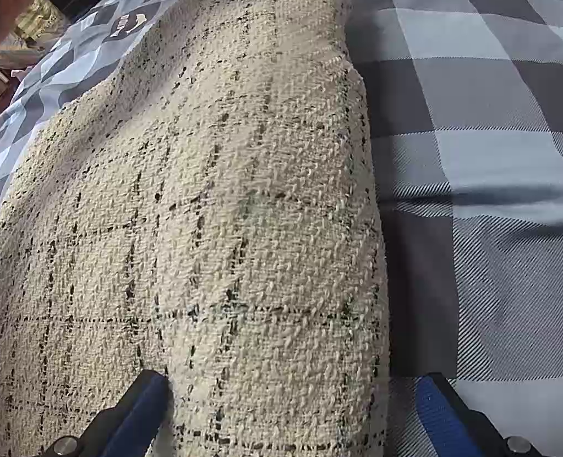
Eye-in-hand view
Checking: how far is the blue-and-grey checked bedsheet at (539, 157) from my camera right now? Roughly is fine. Tell me briefly. Close to 15 centimeters.
Distance of the point at (26, 369) relative to the cream woven cloth at (203, 238)? Roughly is fine. Tell me briefly. Somewhere around 14 centimeters.
Next: the cream woven cloth at (203, 238) or the point at (26, 369), which is closer to the camera? Tell me briefly. That would be the cream woven cloth at (203, 238).
What distance separates the point at (403, 390) from the camera? Roughly is fine. Tell me briefly. Around 12 centimeters.
What's the camera depth reading for the point at (244, 444)? Roughly is fine. Tell me briefly. The point at (244, 444) sits about 8 centimeters away.
